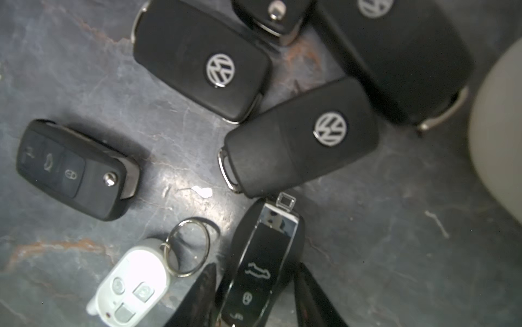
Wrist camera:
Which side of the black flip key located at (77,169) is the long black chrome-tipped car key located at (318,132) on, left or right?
right

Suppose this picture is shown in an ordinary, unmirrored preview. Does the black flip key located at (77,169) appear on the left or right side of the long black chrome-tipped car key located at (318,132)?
left

